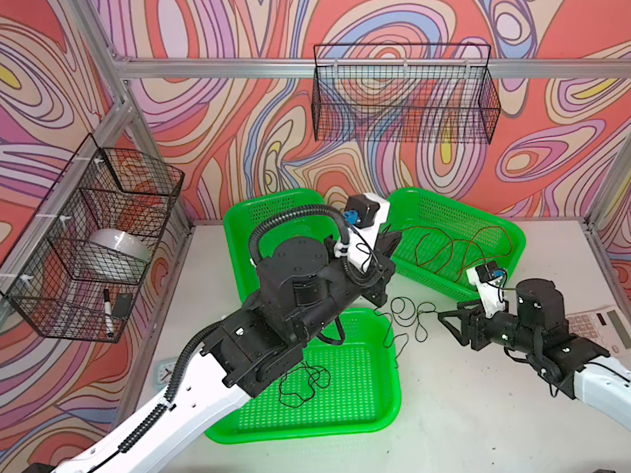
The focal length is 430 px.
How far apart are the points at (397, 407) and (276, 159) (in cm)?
70.3
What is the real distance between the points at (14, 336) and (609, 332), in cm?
114.7
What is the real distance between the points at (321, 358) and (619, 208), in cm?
89.7
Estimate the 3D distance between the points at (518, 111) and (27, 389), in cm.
113.9
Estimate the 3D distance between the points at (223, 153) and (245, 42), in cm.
29.3
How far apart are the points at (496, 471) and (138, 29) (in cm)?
113.4
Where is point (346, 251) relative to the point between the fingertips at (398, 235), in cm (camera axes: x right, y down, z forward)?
-6.7, 2.6, -10.8
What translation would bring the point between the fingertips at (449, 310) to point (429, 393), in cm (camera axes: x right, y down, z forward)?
-2.9, 18.5, 7.7
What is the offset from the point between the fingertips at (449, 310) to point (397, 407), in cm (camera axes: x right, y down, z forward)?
-10.3, 17.8, -3.3
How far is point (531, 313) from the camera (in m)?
0.652
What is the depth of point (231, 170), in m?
1.145
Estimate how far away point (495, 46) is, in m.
0.929
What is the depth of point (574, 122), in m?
1.063
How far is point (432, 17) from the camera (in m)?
0.883
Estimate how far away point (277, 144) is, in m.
1.090
